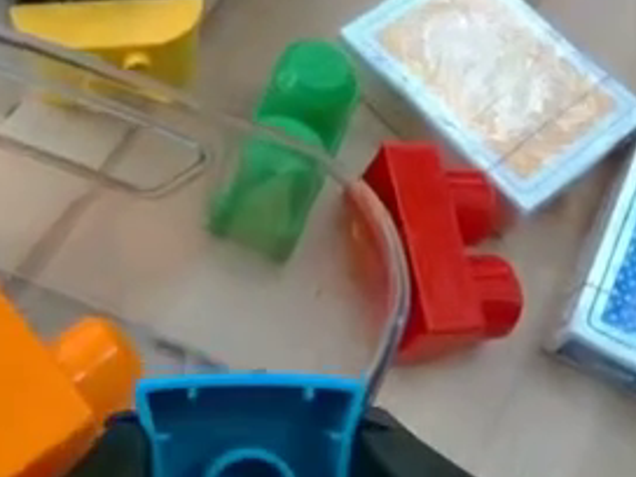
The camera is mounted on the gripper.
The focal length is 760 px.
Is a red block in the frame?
yes
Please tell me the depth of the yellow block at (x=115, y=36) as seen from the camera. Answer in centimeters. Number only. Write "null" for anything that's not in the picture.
24.3
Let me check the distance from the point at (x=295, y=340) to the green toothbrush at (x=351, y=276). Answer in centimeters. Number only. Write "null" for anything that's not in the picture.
null
